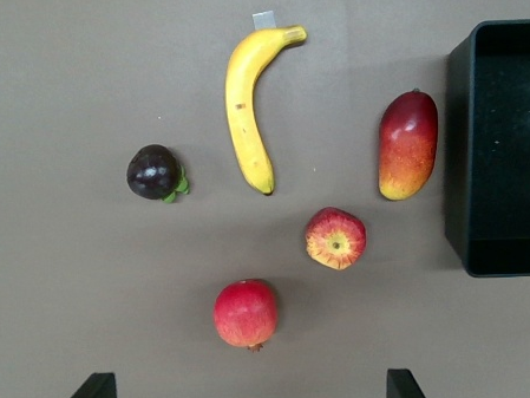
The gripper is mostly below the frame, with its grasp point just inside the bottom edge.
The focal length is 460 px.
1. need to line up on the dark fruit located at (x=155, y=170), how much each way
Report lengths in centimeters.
Left by 13.2 cm; up by 7.3 cm
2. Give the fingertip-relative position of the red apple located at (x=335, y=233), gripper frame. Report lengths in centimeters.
Right by 6.7 cm; up by 0.5 cm; forward by 34.4 cm
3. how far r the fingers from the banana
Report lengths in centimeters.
40.7 cm
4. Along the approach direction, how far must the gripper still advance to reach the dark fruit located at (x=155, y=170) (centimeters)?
34.8 cm
